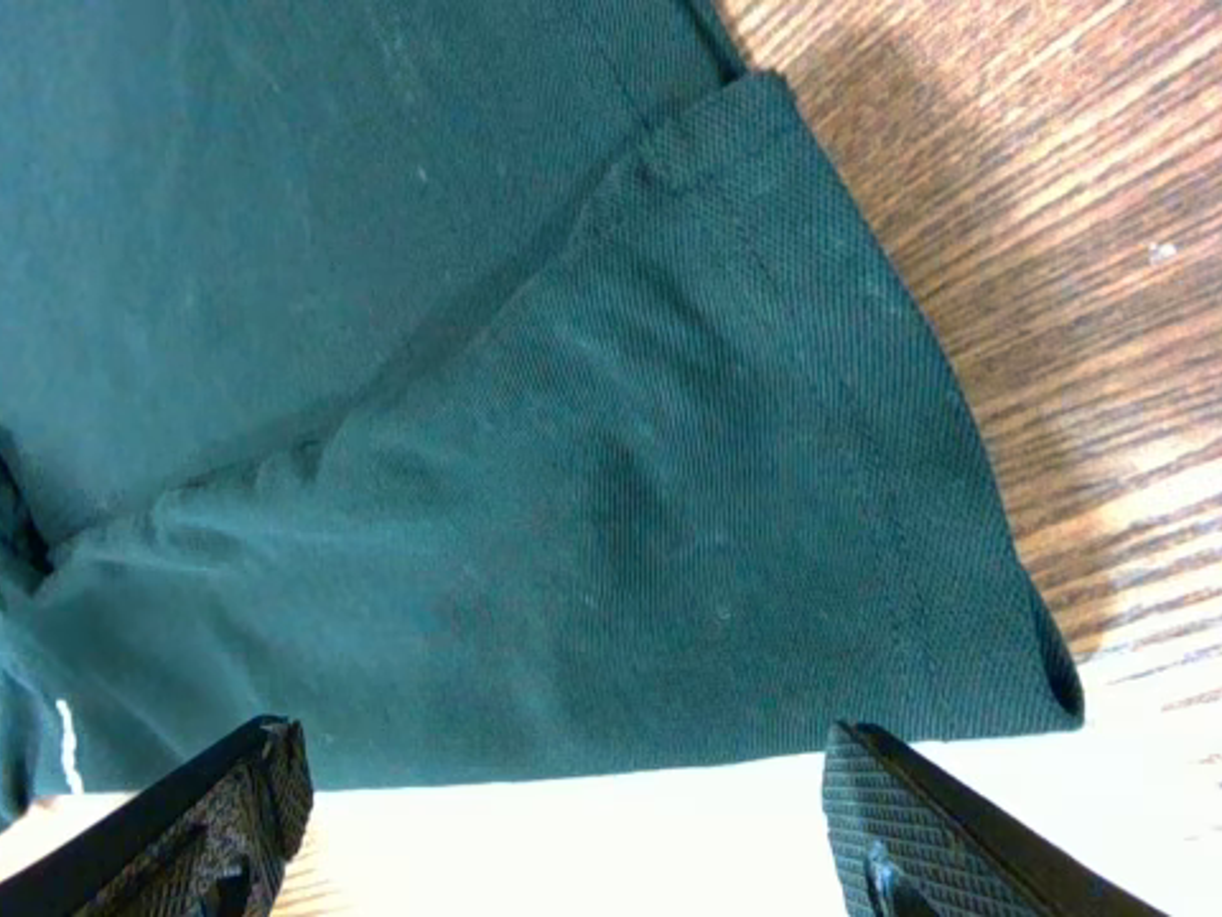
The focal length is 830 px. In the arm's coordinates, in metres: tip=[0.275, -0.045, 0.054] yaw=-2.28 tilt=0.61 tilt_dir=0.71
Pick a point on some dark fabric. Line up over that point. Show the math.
Dark fabric: at (372, 340)
Where the gripper would land: (771, 557)
Error right in the image ≈ -0.102 m
Error up in the image ≈ 0.026 m
Image right, in the arm's axes = (cos(yaw), sin(yaw)) = (cos(-2.28), sin(-2.28)) = (-0.651, -0.759)
Image up, in the arm's axes = (-sin(yaw), cos(yaw)) = (0.759, -0.651)
Move = error right * image right + error up * image up = -0.102 * (-0.651, -0.759) + 0.026 * (0.759, -0.651) = (0.086, 0.060) m
Target = tip + move = (0.275, -0.045) + (0.086, 0.060) = (0.361, 0.015) m
Distance to move = sqrt(0.086^2 + 0.060^2) = 0.105 m
Lined up before the move (within 0.02 m)? 0.105 >= 0.02, so no
